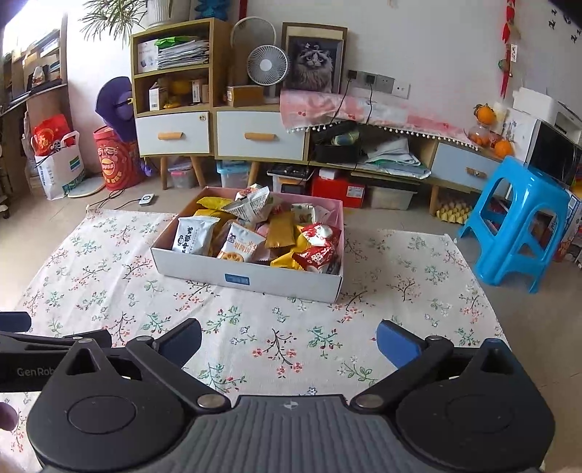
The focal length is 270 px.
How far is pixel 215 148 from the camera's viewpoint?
3.415 feet

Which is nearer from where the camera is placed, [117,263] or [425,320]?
[425,320]

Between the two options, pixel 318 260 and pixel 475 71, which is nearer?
pixel 318 260

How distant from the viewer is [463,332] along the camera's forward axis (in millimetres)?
304

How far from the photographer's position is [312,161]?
3.468 feet

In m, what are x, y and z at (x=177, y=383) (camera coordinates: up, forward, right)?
(-0.033, 0.062, -0.030)

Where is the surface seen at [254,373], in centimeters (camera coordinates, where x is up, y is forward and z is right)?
(-11.8, 25.4, -3.9)

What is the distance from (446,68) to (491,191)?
0.644m

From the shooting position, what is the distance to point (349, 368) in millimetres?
266

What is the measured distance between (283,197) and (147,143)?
3.067ft

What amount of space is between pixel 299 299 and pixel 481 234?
0.955 metres

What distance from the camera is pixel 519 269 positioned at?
0.774 m

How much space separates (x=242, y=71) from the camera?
3.060 feet

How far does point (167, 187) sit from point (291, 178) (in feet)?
2.068

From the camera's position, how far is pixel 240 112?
0.935m

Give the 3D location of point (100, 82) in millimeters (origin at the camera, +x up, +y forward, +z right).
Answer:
(1008, 1013, -1105)

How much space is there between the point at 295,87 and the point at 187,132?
53.1 centimetres

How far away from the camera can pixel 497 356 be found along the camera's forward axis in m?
0.068

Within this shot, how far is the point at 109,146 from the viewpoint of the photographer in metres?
1.057

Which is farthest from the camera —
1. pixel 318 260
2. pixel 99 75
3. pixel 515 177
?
pixel 99 75

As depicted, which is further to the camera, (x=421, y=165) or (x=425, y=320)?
(x=421, y=165)

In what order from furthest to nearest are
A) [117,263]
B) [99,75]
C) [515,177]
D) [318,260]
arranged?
[99,75]
[515,177]
[117,263]
[318,260]

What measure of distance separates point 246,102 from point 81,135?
3.977 feet
